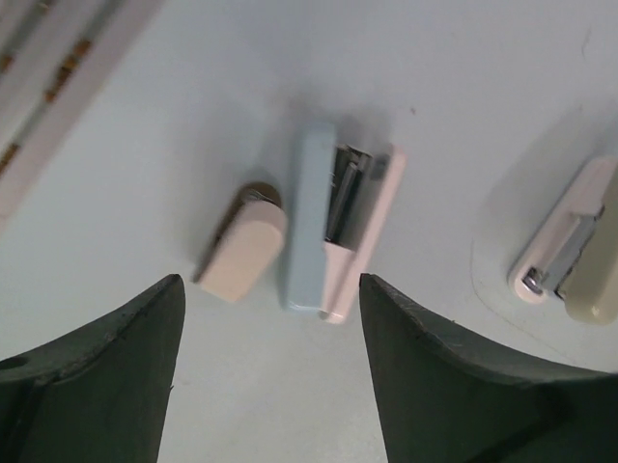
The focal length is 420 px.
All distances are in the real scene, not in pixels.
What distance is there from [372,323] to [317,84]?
0.151 meters

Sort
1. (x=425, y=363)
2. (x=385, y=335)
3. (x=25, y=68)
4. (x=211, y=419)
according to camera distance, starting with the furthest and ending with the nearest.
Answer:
(x=211, y=419), (x=25, y=68), (x=385, y=335), (x=425, y=363)

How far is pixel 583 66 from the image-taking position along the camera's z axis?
27.1 cm

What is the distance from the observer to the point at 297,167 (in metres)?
0.218

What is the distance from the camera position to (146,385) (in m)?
0.100

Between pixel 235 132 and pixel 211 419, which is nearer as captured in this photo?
pixel 235 132

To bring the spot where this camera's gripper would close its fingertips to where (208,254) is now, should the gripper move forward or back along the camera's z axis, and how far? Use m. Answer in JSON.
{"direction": "forward", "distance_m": 0.084}

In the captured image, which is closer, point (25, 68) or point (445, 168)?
point (25, 68)

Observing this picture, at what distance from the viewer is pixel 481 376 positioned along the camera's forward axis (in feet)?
0.208

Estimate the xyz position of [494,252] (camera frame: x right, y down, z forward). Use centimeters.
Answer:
(12.0, 1.3, 28.0)

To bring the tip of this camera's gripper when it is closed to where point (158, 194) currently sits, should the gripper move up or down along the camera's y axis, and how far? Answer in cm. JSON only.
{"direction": "up", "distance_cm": 3.9}

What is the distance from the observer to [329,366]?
266mm

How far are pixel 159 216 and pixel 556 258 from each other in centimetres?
24.1

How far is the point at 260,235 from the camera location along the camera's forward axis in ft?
0.601

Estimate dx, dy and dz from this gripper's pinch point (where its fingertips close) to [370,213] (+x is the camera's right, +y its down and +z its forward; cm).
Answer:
(4.6, -2.8, 7.5)

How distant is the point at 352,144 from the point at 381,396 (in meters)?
0.157

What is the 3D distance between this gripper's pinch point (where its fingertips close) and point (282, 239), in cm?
3.9

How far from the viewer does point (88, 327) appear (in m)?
0.091

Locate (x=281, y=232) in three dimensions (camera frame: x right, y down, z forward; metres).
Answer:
(-0.013, 0.001, 0.183)

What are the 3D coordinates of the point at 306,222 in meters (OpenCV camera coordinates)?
(-0.002, -0.005, 0.215)

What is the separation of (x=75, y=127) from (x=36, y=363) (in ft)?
0.567

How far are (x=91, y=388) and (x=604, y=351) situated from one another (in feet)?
1.184

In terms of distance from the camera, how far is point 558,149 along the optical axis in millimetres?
278

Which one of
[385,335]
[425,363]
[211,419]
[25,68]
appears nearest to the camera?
[425,363]

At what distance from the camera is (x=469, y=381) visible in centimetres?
6.6

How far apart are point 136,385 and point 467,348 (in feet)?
0.238

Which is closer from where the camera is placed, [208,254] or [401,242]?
[208,254]
